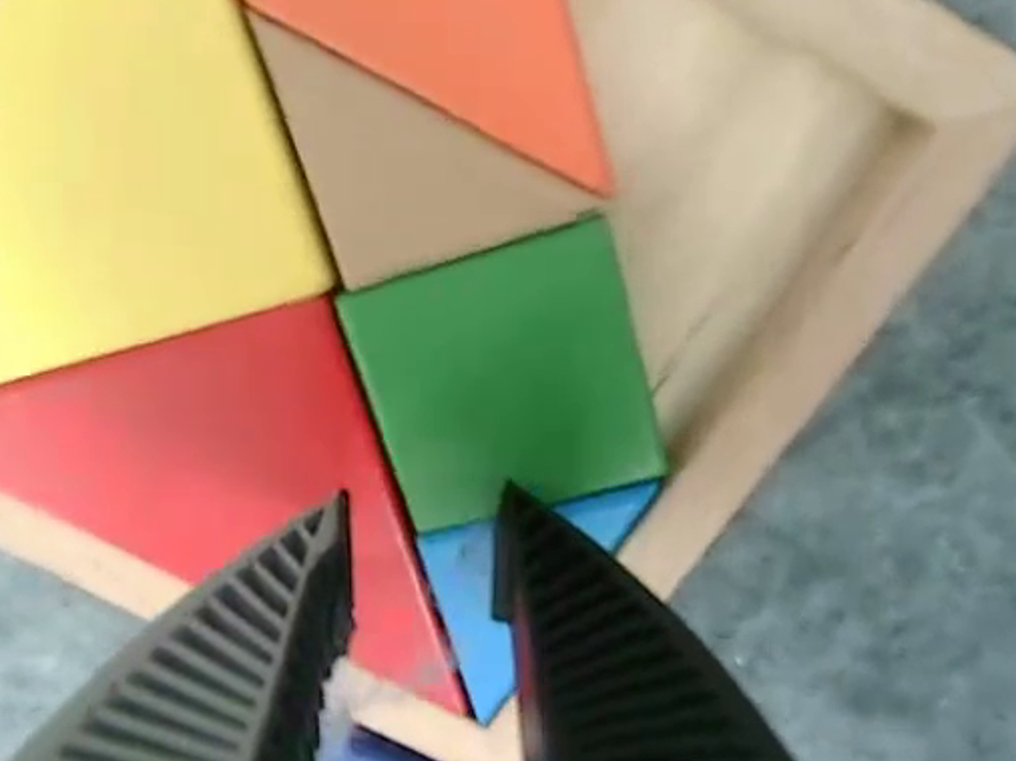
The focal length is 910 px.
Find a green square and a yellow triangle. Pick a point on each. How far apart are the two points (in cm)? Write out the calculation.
Green square: pixel (498, 370), depth ~ 11.4 cm
Yellow triangle: pixel (107, 167), depth ~ 10.5 cm
Difference in the image plane ~ 5.1 cm
Depth difference = 11.4 - 10.5 = 0.9 cm
Distance = sqrt(difference in the image plane**2 + depth difference**2) = sqrt(5.1**2 + 0.9**2) = 5.2 cm
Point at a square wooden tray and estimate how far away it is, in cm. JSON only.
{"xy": [898, 225], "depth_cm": 10.7}
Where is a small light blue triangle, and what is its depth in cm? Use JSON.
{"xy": [466, 593], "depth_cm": 12.7}
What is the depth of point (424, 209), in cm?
10.6
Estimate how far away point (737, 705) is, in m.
0.086
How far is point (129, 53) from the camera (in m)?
0.100
